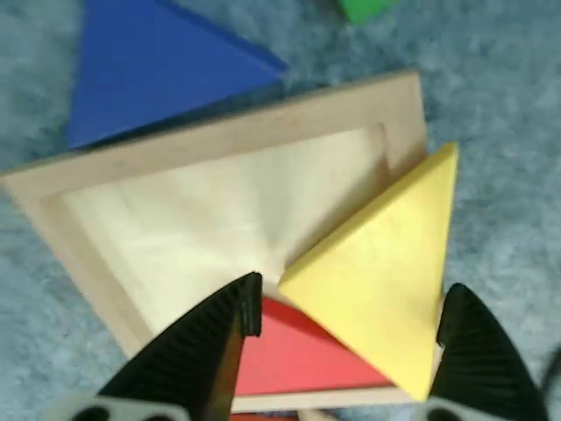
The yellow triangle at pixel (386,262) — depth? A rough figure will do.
about 11 cm
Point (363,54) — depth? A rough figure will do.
about 9 cm
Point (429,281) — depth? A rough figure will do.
about 11 cm
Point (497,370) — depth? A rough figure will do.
about 8 cm
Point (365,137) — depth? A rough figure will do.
about 10 cm
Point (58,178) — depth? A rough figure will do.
about 11 cm
